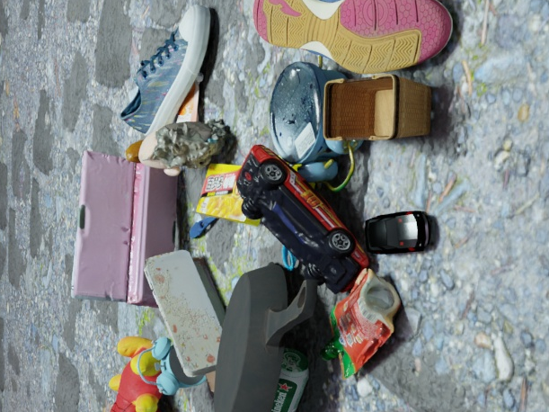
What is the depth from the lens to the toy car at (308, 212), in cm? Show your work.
Edge pixels: (242, 163), (354, 280)
Real size across the view: about 18.3 cm
Size in pixels = sqrt((354 - 242)^2 + (280 - 163)^2) = 162 px
Focal length: about 820 px
Distance from the camera = focal length * real size / size in pixels = 820 * 18.3 / 162 = 92.6 cm
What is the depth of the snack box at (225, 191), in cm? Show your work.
Edge pixels: (209, 164), (257, 225)
Real size across the view: about 10.7 cm
Size in pixels = sqrt((257 - 209)^2 + (225 - 164)^2) = 78 px
Distance from the camera = focal length * real size / size in pixels = 820 * 10.7 / 78 = 112.5 cm
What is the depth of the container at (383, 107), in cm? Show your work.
Edge pixels: (323, 107), (431, 107)
Real size across the view: about 11.0 cm
Size in pixels = 431 - 323 = 108 px
Distance from the camera = focal length * real size / size in pixels = 820 * 11.0 / 108 = 83.5 cm
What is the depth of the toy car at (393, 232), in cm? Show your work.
Edge pixels: (364, 234), (431, 229)
Real size across the view: about 6.9 cm
Size in pixels = sqrt((431 - 364)^2 + (234 - 229)^2) = 67 px
Distance from the camera = focal length * real size / size in pixels = 820 * 6.9 / 67 = 84.4 cm
